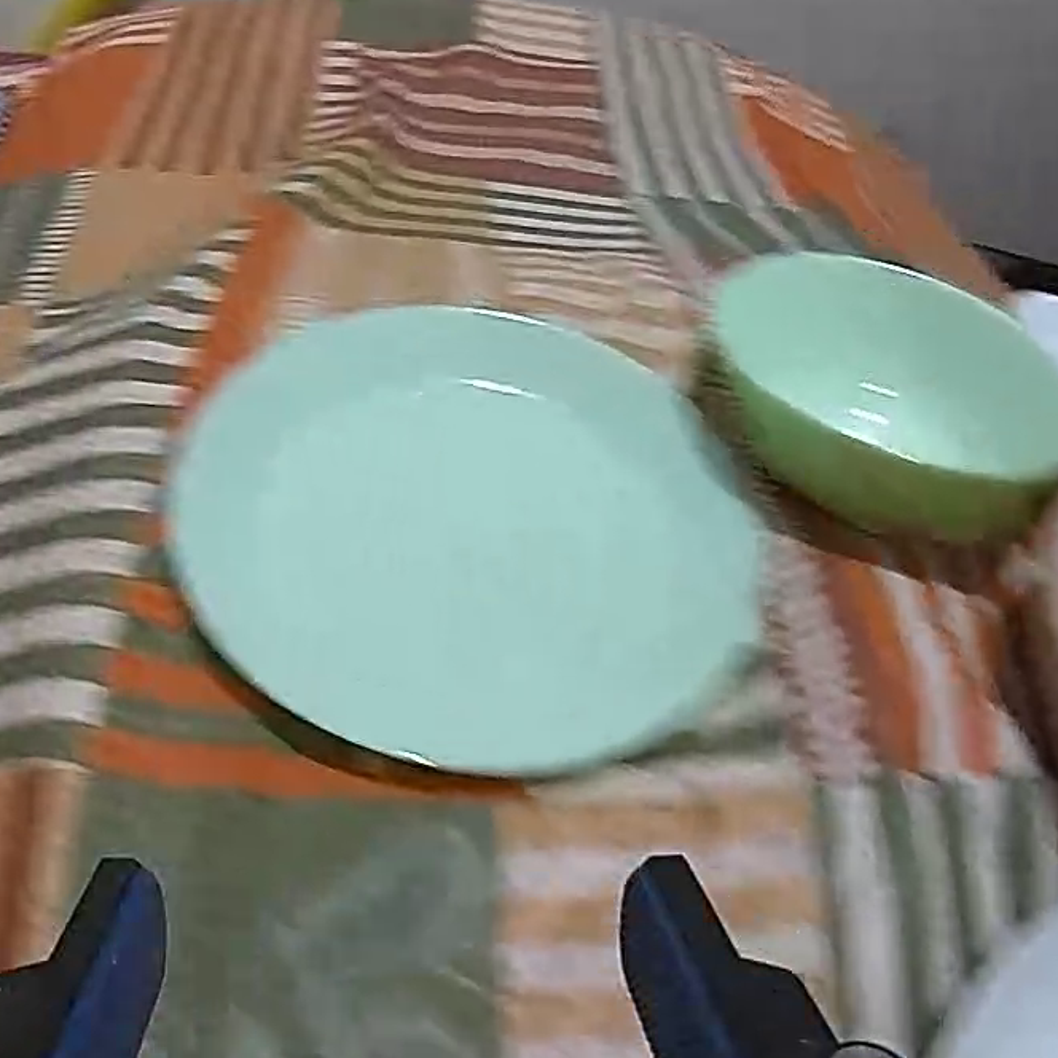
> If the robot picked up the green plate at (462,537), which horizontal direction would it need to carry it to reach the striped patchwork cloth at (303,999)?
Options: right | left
left
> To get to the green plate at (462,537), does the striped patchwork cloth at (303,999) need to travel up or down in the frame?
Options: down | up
up
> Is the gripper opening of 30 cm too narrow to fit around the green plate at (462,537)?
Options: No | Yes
No
